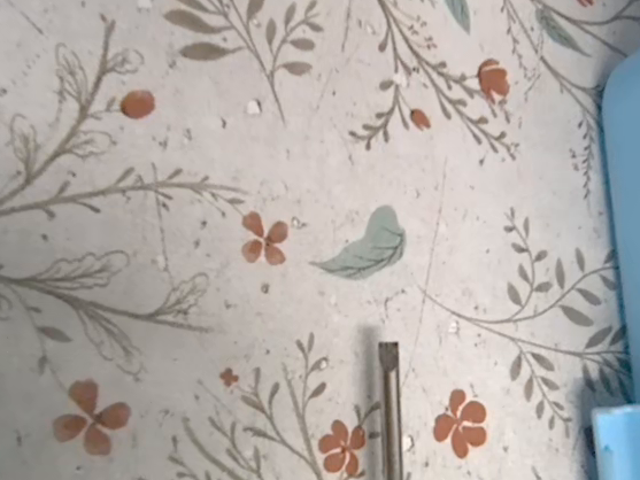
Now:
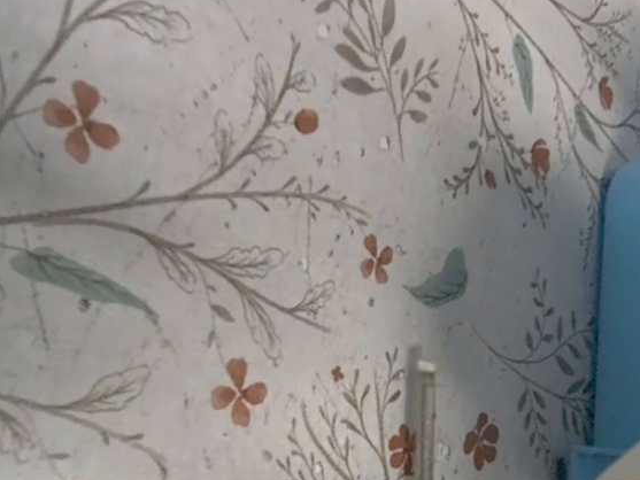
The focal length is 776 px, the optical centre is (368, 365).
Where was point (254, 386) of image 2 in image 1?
[111, 408]
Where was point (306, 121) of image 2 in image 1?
[137, 104]
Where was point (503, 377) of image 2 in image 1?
[481, 343]
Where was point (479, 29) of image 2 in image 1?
out of view
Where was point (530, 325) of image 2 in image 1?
[513, 276]
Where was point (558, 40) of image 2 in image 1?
out of view
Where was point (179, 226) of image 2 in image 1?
out of view
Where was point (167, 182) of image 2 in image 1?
out of view
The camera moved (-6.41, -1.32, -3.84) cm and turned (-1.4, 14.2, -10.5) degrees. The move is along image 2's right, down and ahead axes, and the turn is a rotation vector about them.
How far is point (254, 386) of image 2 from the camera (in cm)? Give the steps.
Match in image 1: (111, 408)
Lens distortion: small
Without the rotation = (111, 408) rotated by (1.4, -14.2, 10.5) degrees = (-128, 321)
Shift in x = -128 - 254 = -382 px
Pixels from centre = -128 - 368 = -496 px
Depth = (focal length × move right - pixels from centre × move ahead) / shift = (776 × (-6.41) - (-496) × (-3.84)) / (-382) = (-4974.16 - 1904.64) / (-382) = -6878.8 / (-382) = 18.0 cm
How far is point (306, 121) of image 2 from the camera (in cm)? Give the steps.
Match in image 1: (137, 104)
Lens distortion: small, but non-square pixels can throw off triangulation
Depth ≈ 19.1 cm
